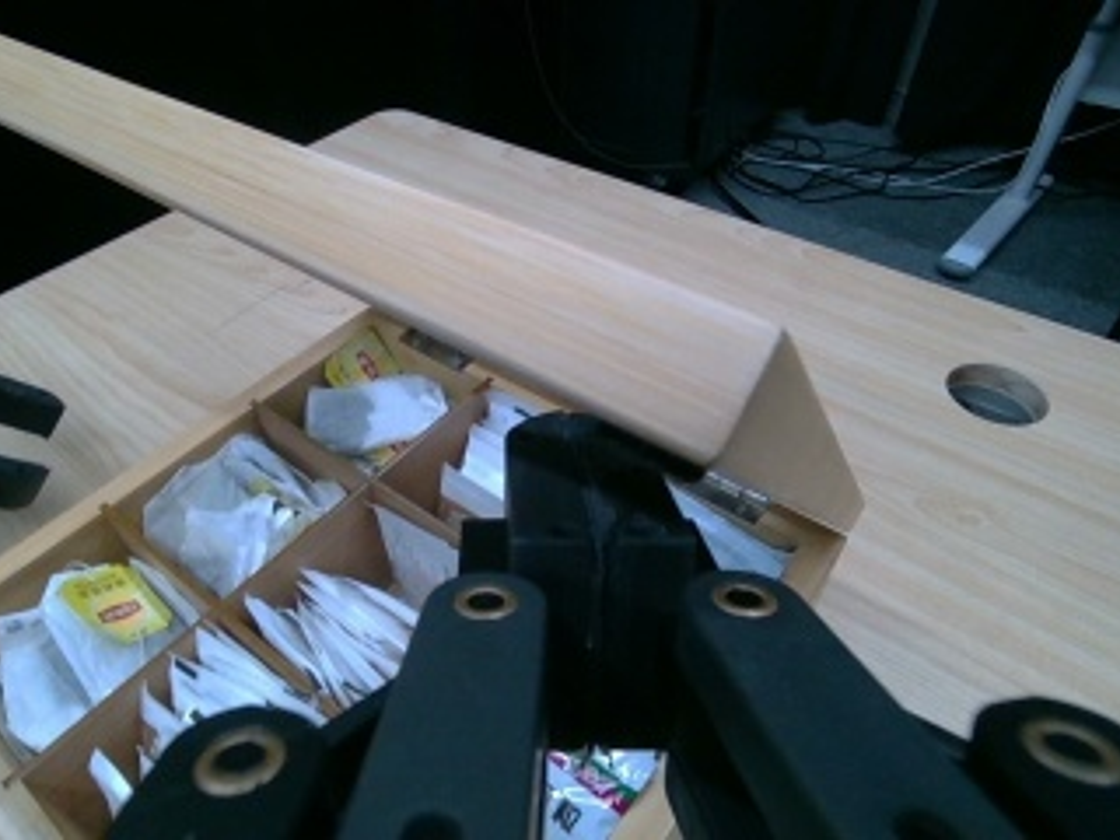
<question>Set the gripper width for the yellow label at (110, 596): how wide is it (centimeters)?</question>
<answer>2.3</answer>
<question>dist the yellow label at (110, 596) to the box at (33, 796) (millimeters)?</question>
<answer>71</answer>
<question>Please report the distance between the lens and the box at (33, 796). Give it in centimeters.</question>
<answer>20.7</answer>
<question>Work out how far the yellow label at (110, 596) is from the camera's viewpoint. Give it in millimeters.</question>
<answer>263</answer>
